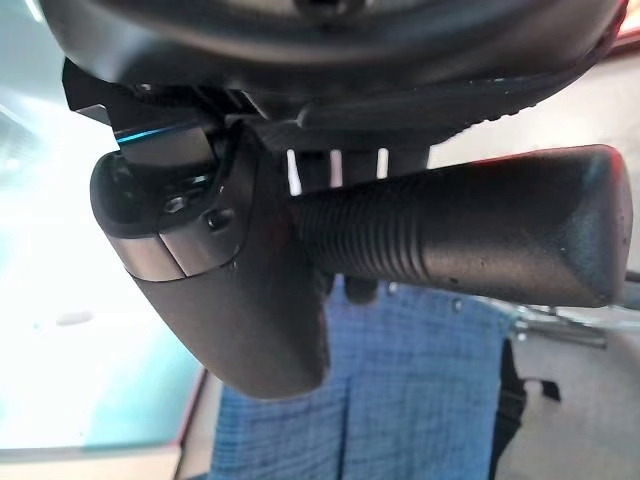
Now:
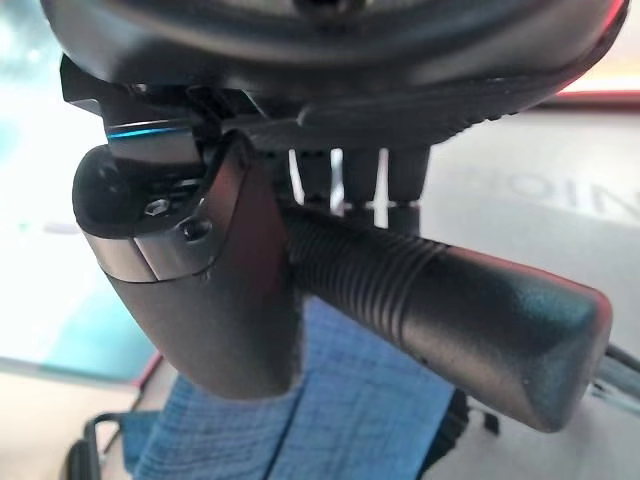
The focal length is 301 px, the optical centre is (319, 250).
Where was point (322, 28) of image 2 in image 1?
on the gripper
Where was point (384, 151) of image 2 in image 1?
on the gripper
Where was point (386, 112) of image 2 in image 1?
on the gripper
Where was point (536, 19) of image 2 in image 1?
on the gripper
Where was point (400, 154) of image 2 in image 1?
on the gripper
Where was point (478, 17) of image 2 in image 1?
on the gripper
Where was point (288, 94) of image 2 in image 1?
on the gripper
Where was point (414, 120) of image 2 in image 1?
on the gripper
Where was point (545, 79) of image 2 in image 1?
on the gripper
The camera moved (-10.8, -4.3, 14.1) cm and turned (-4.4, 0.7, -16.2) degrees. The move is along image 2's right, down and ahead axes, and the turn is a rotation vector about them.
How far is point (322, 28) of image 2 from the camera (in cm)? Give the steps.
Match in image 1: it moves with the camera, so can't triangulate
Depth ≈ 4.2 cm
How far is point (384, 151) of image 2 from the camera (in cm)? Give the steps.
Match in image 1: it moves with the camera, so can't triangulate
Depth ≈ 11.2 cm
